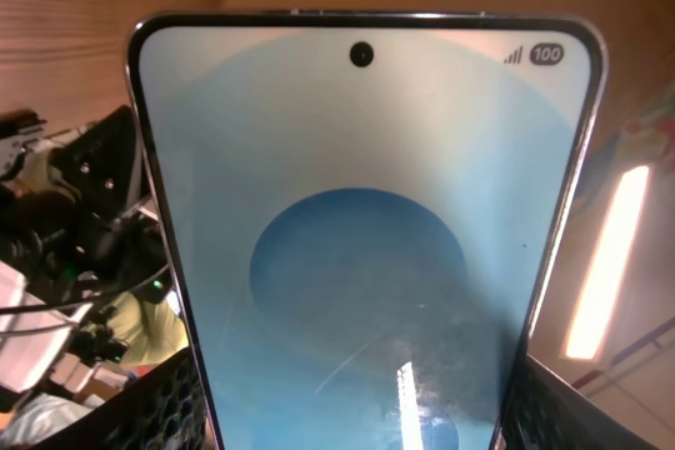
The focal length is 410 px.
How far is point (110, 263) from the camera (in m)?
0.41
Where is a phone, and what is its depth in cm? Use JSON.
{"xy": [364, 138], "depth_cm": 6.6}
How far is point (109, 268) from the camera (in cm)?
41.4
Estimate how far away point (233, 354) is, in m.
0.09
